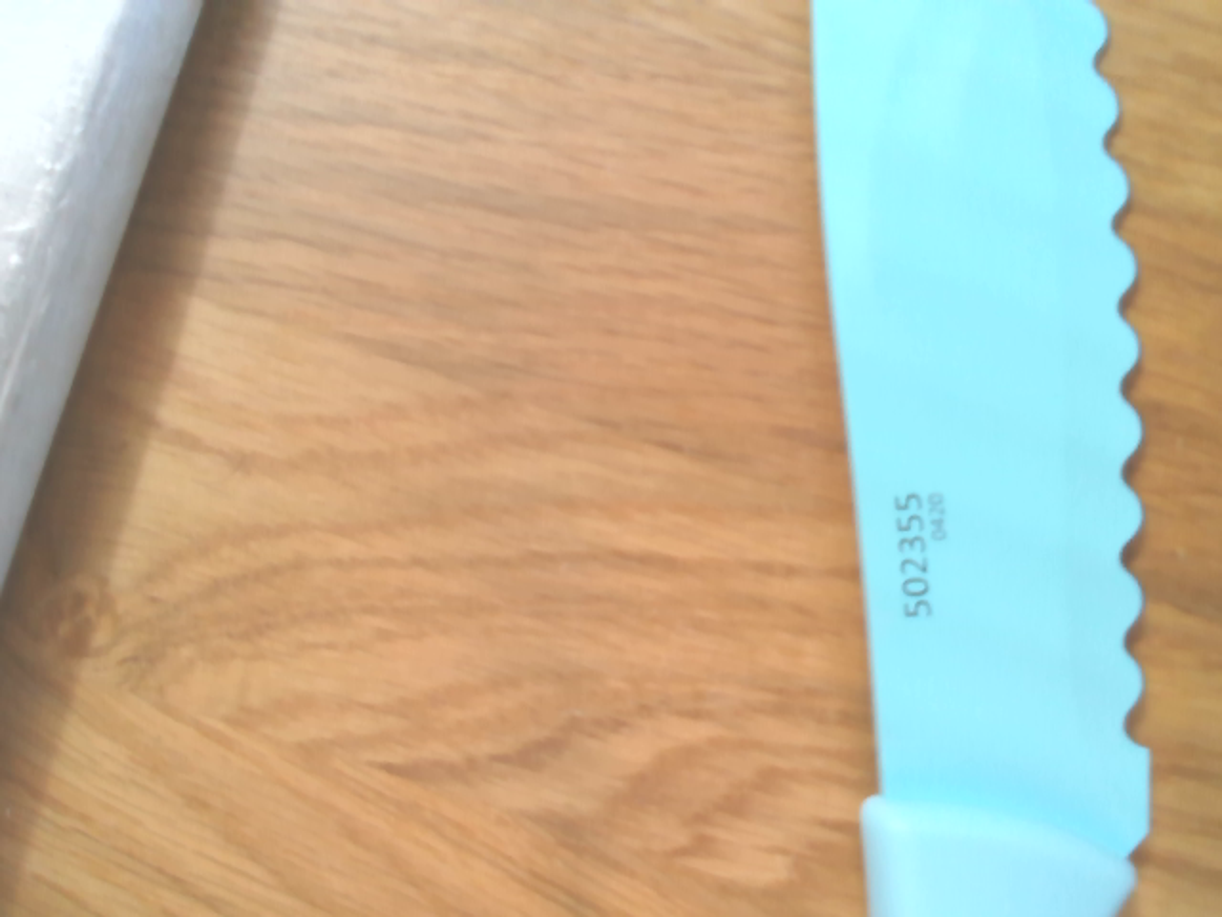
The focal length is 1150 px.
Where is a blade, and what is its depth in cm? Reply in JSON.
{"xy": [982, 268], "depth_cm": 13.7}
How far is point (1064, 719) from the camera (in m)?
0.134
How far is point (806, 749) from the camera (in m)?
0.140
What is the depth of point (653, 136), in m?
0.140
